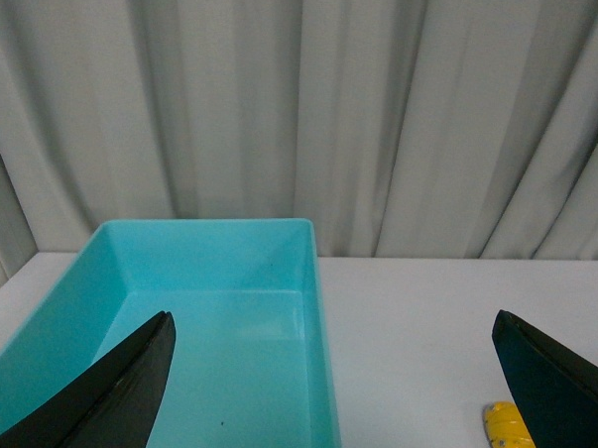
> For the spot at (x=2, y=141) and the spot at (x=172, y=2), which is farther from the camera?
The spot at (x=2, y=141).
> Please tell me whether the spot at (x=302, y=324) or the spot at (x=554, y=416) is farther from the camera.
The spot at (x=302, y=324).
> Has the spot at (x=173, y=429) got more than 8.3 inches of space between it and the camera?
Yep.
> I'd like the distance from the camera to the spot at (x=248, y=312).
18 inches.
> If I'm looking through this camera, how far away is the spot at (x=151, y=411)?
3 inches.
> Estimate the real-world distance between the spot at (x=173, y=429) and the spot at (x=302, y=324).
7 inches.
